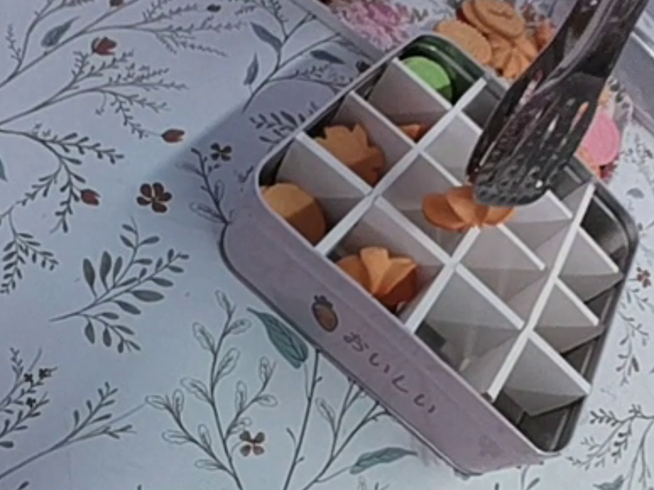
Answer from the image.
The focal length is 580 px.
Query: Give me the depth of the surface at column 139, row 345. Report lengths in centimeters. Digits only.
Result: 23.4
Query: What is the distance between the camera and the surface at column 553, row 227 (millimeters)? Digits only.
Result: 310
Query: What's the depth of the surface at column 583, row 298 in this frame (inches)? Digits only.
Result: 12.4
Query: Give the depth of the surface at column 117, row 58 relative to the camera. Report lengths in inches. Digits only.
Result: 11.8
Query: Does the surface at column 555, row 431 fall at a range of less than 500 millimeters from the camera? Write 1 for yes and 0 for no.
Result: 1
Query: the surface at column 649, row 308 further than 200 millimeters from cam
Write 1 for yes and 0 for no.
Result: 1
